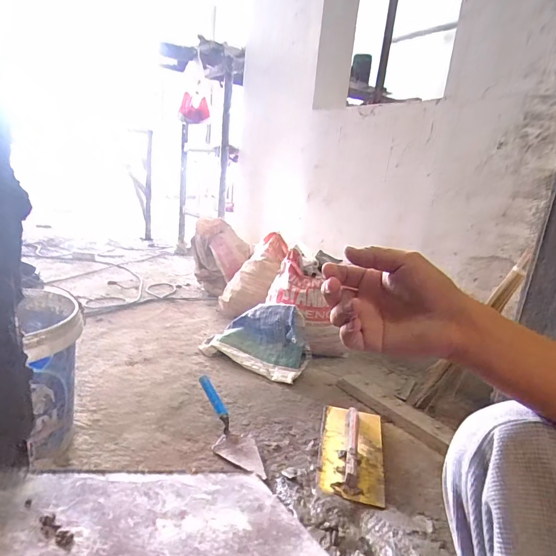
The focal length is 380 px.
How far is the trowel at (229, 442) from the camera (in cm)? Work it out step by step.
Edges: (199, 382), (264, 469)
True size ≈ 27.1 cm
Size in pixels = √((264 - 199)² + (469 - 382)²) = 109 px
Depth = focal length · true size / size in pixels = 380 · 27.1 / 109 = 94.5 cm
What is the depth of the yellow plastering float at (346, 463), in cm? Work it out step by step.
Edges: (350, 407), (351, 501)
True size ≈ 22.8 cm
Size in pixels = √((351 - 350)² + (501 - 407)²) = 94 px
Depth = focal length · true size / size in pixels = 380 · 22.8 / 94 = 92.2 cm
